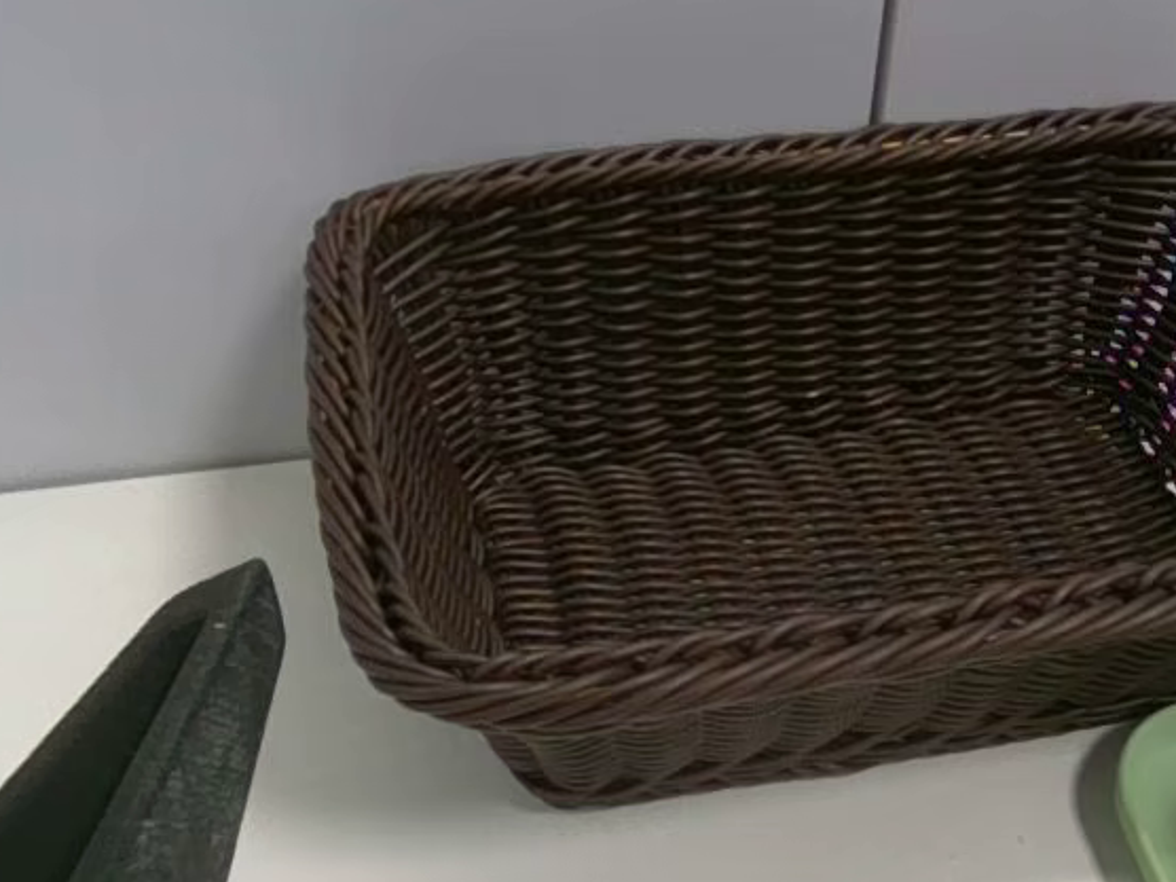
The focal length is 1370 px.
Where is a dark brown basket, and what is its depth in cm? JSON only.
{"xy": [889, 650], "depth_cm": 29.5}
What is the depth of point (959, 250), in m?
0.441
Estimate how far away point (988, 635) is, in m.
0.298
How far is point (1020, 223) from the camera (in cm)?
44.0
